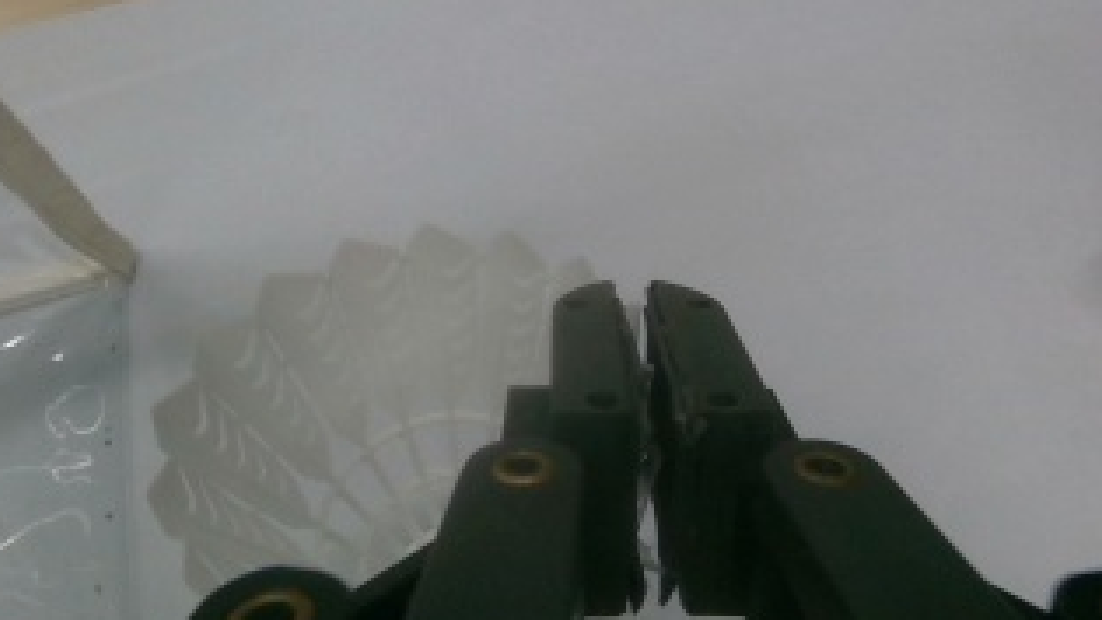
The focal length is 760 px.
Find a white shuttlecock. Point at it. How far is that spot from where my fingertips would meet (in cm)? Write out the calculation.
Where the fingertips would meet: at (622, 352), depth ≈ 11.4 cm
White shuttlecock: at (337, 390), depth ≈ 17.8 cm
Forward = object depth - fingertip depth = 17.8 - 11.4 = 6.4 cm
Right of the fingertips ≈ -6.1 cm
Down from the fingertips ≈ 1.3 cm
Straight-line distance = sqrt(forward^2 + right^2 + down^2) = sqrt(6.4^2 + (-6.1)^2 + 1.3^2) = 8.9 cm
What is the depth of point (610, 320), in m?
0.101
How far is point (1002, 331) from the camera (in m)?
0.186
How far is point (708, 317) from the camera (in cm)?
9.9
